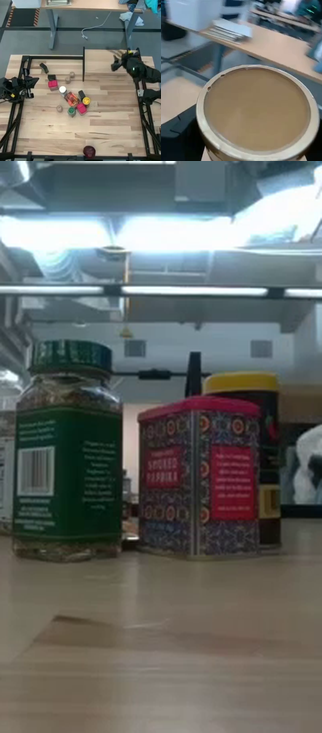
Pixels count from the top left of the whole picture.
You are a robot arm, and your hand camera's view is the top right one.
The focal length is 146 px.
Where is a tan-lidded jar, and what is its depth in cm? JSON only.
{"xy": [257, 111], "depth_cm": 8.2}
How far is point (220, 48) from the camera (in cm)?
146.4
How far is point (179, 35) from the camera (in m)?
2.768
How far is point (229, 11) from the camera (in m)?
1.338
